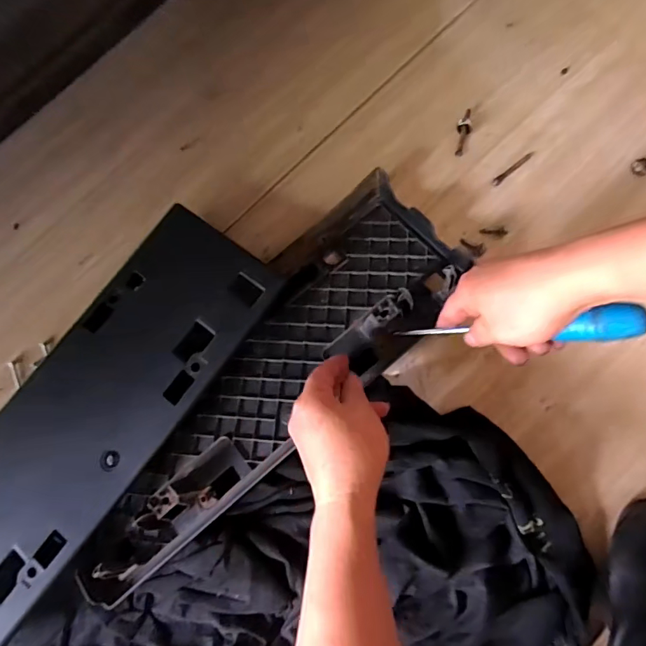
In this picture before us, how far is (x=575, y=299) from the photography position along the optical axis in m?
0.294

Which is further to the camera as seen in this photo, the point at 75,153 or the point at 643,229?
the point at 75,153

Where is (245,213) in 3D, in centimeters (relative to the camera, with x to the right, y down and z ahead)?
(-8.9, -12.4, 53.2)

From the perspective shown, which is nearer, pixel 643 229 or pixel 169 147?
pixel 643 229

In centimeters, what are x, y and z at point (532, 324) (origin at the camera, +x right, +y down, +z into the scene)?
(14.2, 0.1, 31.8)

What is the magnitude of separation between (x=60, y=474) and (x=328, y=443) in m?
0.258

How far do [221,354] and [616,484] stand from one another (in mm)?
414

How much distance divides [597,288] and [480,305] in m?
0.076

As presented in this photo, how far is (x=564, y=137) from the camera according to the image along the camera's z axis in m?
0.524

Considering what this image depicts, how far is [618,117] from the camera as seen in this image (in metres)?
0.525

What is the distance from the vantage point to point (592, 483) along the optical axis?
0.471 m

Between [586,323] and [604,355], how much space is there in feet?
0.642

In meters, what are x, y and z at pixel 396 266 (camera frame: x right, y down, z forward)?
(0.076, -0.059, 0.487)

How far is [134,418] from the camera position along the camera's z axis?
1.380 ft

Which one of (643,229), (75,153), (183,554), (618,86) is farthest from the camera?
(75,153)

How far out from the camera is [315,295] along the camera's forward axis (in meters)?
0.491

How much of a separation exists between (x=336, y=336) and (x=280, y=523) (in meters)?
0.188

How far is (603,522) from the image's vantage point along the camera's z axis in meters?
0.462

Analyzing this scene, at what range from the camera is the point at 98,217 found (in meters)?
0.522

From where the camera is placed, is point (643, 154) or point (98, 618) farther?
point (643, 154)

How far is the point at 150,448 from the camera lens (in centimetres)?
41.3

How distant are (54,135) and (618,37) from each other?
0.680 metres

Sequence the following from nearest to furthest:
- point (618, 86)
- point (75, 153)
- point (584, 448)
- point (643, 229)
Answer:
point (643, 229)
point (584, 448)
point (618, 86)
point (75, 153)
